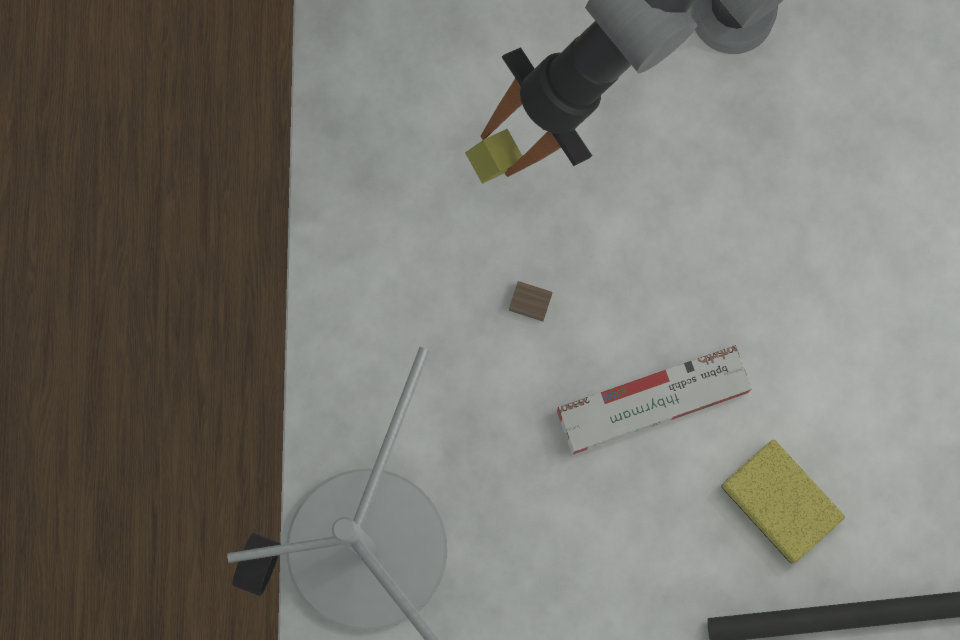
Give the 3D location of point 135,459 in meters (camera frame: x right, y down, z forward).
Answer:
(-0.490, 0.199, 3.035)

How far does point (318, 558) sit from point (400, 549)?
0.081m

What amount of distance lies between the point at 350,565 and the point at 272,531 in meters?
0.929

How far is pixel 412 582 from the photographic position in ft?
6.900

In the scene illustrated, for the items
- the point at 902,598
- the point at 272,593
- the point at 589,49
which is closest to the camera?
the point at 589,49

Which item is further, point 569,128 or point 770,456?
point 770,456

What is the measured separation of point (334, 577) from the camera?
2.104 meters

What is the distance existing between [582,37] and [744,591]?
60.6 cm

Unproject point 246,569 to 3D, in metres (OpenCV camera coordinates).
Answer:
(-0.212, 0.227, 1.936)

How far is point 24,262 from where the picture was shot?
308.1 cm

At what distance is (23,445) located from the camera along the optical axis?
303.9 cm

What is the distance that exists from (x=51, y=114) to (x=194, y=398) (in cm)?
47.1

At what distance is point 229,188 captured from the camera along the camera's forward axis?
10.158 ft

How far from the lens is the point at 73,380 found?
3053mm

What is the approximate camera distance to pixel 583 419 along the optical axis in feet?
6.910

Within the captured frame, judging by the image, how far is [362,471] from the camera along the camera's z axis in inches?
83.49

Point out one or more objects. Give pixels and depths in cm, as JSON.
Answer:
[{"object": "block", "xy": [530, 301], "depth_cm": 214.4}]

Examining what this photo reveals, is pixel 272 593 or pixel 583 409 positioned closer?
pixel 583 409
